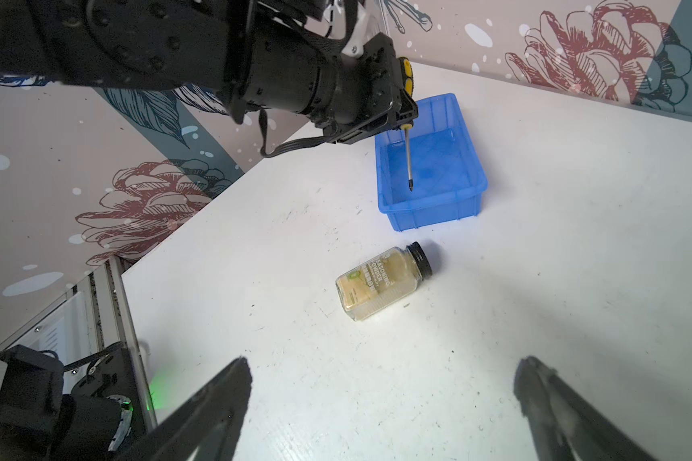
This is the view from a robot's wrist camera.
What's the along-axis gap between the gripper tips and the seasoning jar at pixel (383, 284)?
0.17 metres or so.
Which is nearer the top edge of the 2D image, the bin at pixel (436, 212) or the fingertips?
The bin at pixel (436, 212) is nearer the top of the 2D image than the fingertips.
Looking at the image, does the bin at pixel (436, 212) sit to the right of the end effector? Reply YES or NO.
YES
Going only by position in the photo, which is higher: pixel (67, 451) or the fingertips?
In the photo, the fingertips appear higher than pixel (67, 451).
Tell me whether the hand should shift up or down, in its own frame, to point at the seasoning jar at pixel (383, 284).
Move down.
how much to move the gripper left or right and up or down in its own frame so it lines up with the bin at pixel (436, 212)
You'd move 0.07 metres to the right and 0.07 metres down.
